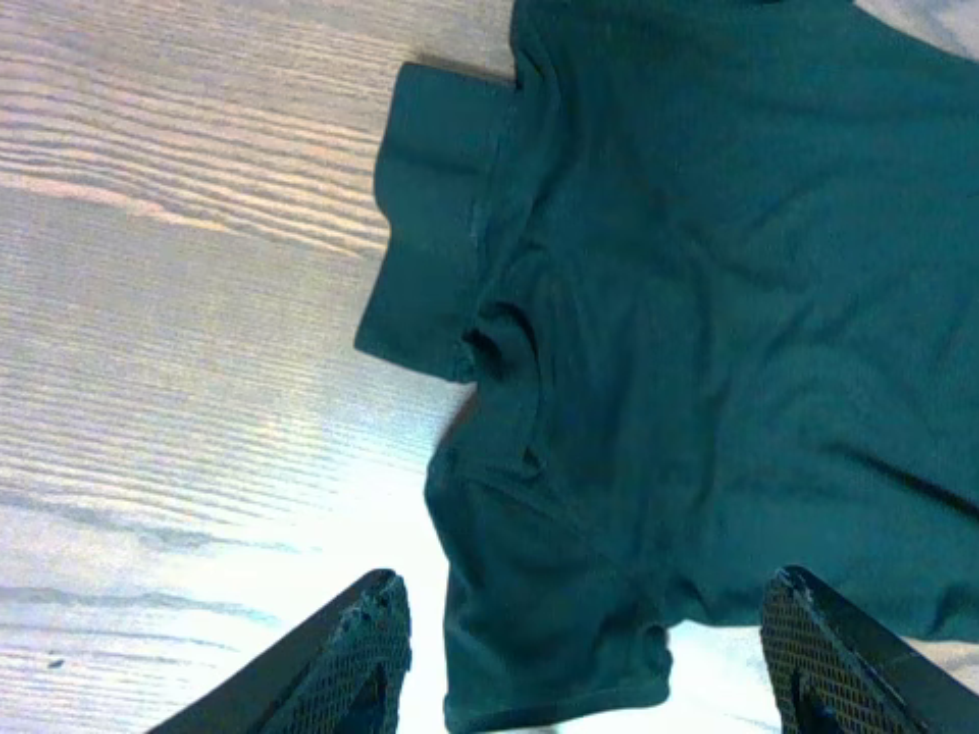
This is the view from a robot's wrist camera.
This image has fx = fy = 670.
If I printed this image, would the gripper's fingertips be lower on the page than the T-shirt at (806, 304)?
yes
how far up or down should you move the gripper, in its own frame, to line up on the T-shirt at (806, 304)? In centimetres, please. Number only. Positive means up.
-8.8
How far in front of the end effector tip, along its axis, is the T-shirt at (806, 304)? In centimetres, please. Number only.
35.2
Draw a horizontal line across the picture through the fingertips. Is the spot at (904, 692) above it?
no
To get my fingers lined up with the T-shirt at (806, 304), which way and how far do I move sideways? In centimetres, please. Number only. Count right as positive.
14.9
